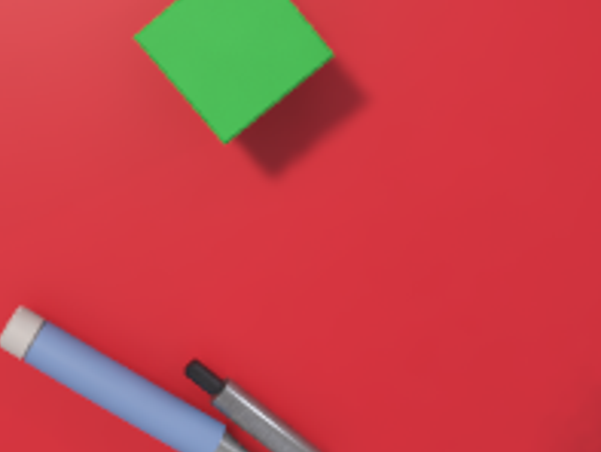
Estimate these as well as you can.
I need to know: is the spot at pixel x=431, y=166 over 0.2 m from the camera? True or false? True
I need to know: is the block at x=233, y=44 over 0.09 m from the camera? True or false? True
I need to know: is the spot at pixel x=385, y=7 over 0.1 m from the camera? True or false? True
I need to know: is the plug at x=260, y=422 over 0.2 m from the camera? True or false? True
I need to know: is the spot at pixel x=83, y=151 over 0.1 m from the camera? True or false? True
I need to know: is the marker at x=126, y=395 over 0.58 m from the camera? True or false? False
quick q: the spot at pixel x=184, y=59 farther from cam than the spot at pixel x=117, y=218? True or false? False
